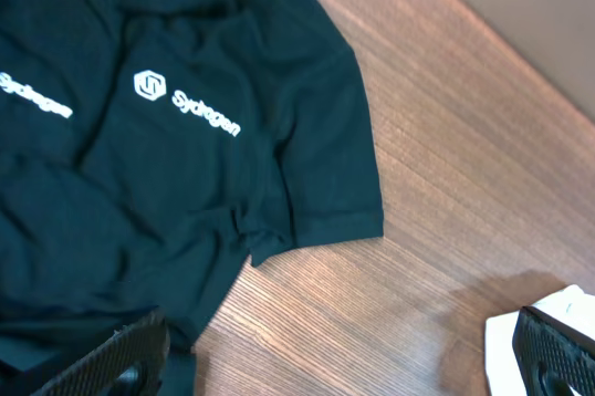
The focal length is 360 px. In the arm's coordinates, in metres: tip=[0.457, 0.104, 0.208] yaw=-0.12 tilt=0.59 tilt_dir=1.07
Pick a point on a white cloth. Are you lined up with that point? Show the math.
White cloth: pixel (580, 309)
Spot straight below the gripper: (280, 259)
Error right in the image: about 0.305 m
Error up in the image: about -0.054 m
Image right, in the arm's axes = (cos(yaw), sin(yaw)) = (cos(-0.12), sin(-0.12)) = (0.993, -0.120)
Image up, in the arm's axes = (-sin(yaw), cos(yaw)) = (0.120, 0.993)
Move = error right * image right + error up * image up = 0.305 * (0.993, -0.120) + (-0.054) * (0.120, 0.993) = (0.296, -0.090) m
Goal = tip + move = (0.457, 0.104) + (0.296, -0.090) = (0.753, 0.014) m
Distance to move = sqrt(0.296^2 + (-0.090)^2) = 0.309 m
Lined up (within 0.02 m)? 0.309 >= 0.02, so no
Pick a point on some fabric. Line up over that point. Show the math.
Fabric: pixel (181, 156)
Spot straight below the gripper: (280, 259)
Error right in the image: about -0.081 m
Error up in the image: about 0.084 m
Image right, in the arm's axes = (cos(yaw), sin(yaw)) = (cos(-0.12), sin(-0.12)) = (0.993, -0.120)
Image up, in the arm's axes = (-sin(yaw), cos(yaw)) = (0.120, 0.993)
Move = error right * image right + error up * image up = -0.081 * (0.993, -0.120) + 0.084 * (0.120, 0.993) = (-0.070, 0.093) m
Goal = tip + move = (0.457, 0.104) + (-0.070, 0.093) = (0.387, 0.197) m
Distance to move = sqrt((-0.070)^2 + 0.093^2) = 0.116 m
Lined up before the move (within 0.02 m)? 0.116 >= 0.02, so no
